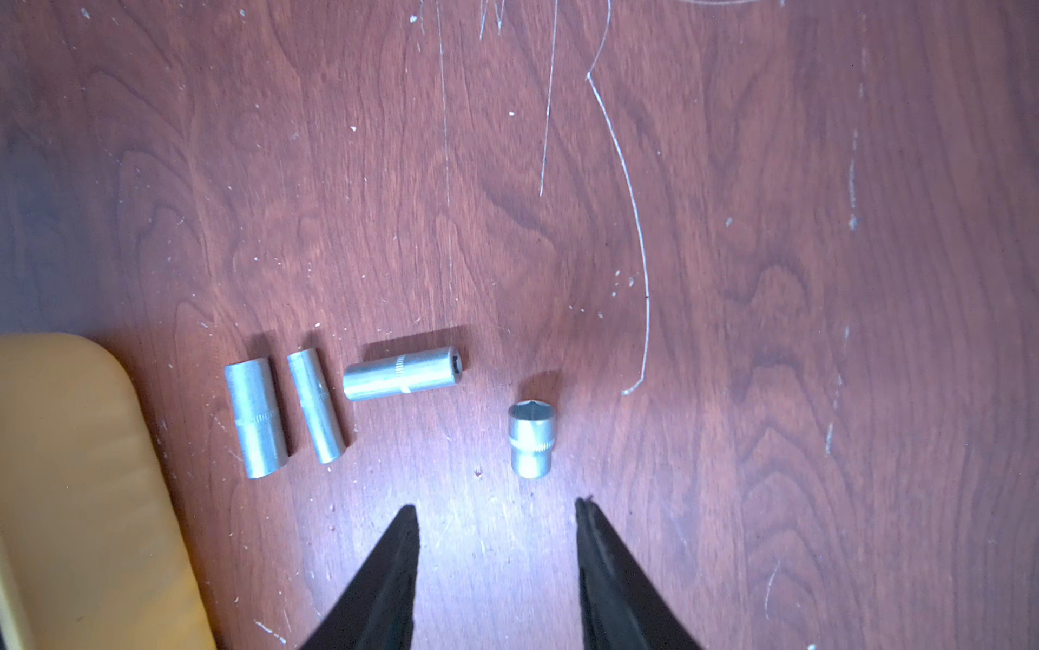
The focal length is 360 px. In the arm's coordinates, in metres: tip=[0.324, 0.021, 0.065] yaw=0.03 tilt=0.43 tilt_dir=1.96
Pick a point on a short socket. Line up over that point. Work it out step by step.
Short socket: at (532, 416)
Where the gripper would land: (526, 461)
Offset right in the picture ≈ 0.001 m
Offset up in the picture ≈ 0.016 m
Picture right, in the arm's axes = (cos(yaw), sin(yaw)) = (cos(0.03), sin(0.03)) = (1.000, 0.030)
Picture up, in the arm's axes = (-sin(yaw), cos(yaw)) = (-0.030, 1.000)
Move = offset right × picture right + offset up × picture up = 0.001 × (1.000, 0.030) + 0.016 × (-0.030, 1.000) = (0.001, 0.016) m
Target = tip + move = (0.324, 0.021) + (0.001, 0.016) = (0.325, 0.037) m
Distance to move = √(0.001² + 0.016²) = 0.016 m
Lined up before moving (within 0.02 m)? 0.016 < 0.02, so yes
